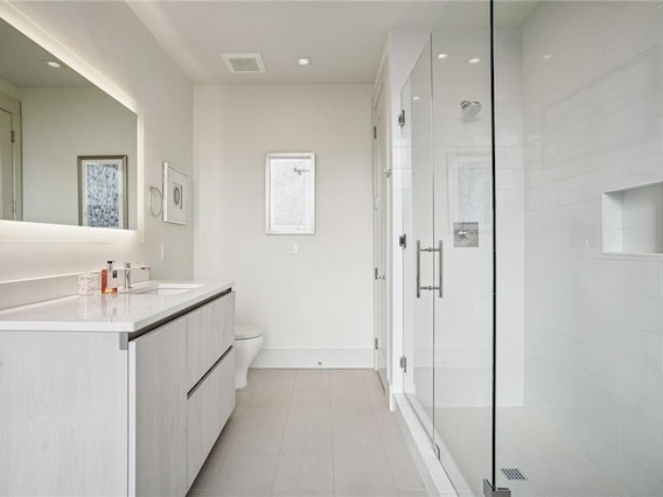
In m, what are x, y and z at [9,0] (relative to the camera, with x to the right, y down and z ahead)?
(-1.16, -0.90, 1.39)

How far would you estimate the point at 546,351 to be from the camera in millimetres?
2152

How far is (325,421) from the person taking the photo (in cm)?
243

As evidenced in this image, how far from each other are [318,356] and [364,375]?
44 centimetres

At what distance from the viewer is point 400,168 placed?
8.53ft

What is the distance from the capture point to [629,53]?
1654 mm

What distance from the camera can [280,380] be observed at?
3152 millimetres

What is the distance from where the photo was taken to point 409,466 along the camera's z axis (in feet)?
6.40

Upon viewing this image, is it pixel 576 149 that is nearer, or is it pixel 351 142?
pixel 576 149

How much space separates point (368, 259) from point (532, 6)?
2.10 meters

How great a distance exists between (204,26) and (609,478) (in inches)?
128

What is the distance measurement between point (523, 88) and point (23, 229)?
8.02 feet

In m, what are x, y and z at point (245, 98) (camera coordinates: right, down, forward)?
(-0.77, -1.34, 3.49)

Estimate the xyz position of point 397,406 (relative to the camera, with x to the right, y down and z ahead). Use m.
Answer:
(0.42, 1.00, 2.51)

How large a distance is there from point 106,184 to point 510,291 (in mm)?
2174

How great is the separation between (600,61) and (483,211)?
103 cm

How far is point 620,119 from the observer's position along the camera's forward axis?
1.71 metres

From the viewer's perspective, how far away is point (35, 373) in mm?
1094

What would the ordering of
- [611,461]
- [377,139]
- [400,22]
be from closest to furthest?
[611,461] < [400,22] < [377,139]

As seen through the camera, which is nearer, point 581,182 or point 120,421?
point 120,421

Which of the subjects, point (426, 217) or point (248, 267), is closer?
point (426, 217)

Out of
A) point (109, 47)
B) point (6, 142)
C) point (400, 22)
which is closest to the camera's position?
point (6, 142)

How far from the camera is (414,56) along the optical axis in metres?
2.63
